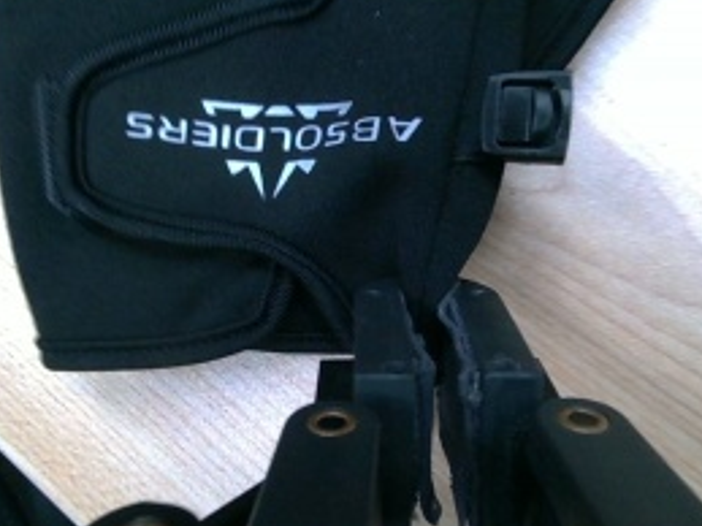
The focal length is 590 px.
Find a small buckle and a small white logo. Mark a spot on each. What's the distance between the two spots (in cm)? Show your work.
Small buckle: at (527, 96), depth ≈ 7.6 cm
Small white logo: at (245, 128), depth ≈ 8.1 cm
Gap across the image ≈ 3.8 cm
Depth gap = 8.1 - 7.6 = 0.5 cm
Distance = sqrt(gap across the image^2 + depth gap^2) = sqrt(3.8^2 + 0.5^2) = 3.8 cm
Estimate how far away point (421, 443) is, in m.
0.077
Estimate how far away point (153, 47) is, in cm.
8.1
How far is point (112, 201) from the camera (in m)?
0.084
